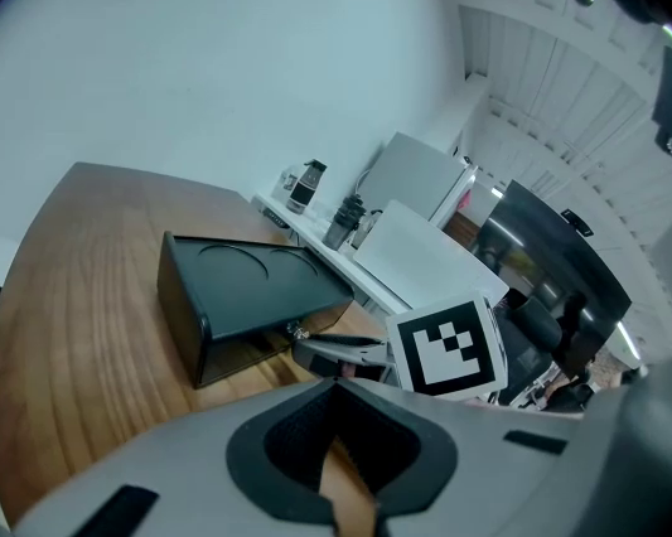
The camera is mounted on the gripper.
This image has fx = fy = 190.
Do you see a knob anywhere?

yes

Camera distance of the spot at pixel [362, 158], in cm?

115.6

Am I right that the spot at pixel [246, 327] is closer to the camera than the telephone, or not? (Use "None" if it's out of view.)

None

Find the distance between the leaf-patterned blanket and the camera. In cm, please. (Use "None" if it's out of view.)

None

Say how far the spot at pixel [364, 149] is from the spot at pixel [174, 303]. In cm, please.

129.5

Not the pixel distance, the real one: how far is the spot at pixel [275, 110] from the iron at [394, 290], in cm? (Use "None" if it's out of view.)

None

